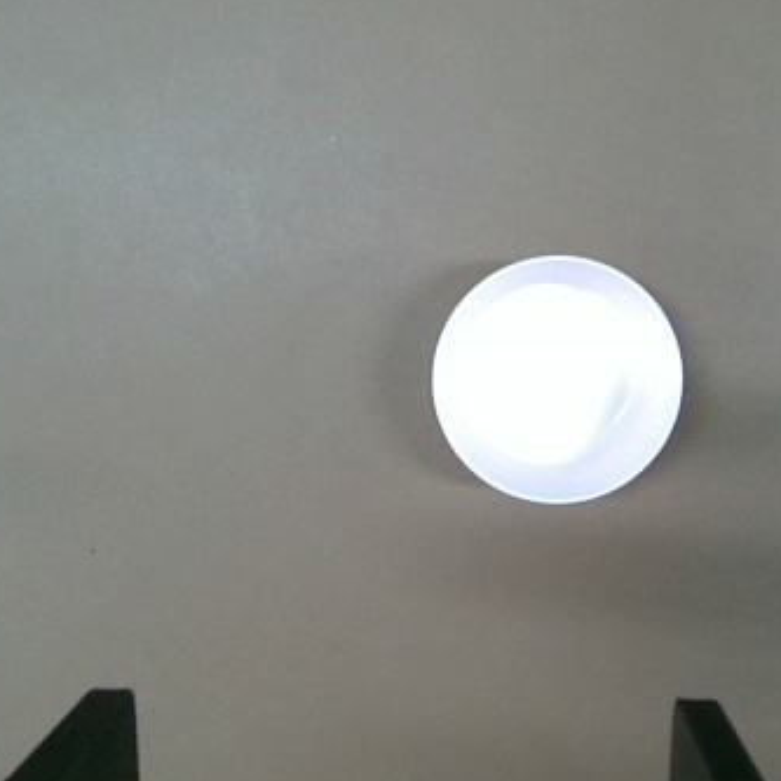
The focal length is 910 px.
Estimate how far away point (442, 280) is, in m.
0.476
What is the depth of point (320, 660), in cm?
50.0
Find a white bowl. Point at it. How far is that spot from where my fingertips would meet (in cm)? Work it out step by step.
Where the fingertips would meet: pixel (405, 750), depth ≈ 16.4 cm
White bowl: pixel (557, 360), depth ≈ 46.4 cm
Forward = object depth - fingertip depth = 46.4 - 16.4 = 30.0 cm
Right of the fingertips ≈ 5.8 cm
Down from the fingertips ≈ -8.6 cm
Total distance = sqrt(forward^2 + right^2 + down^2) = sqrt(30.0^2 + 5.8^2 + (-8.6)^2) = 31.7 cm
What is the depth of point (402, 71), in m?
0.463
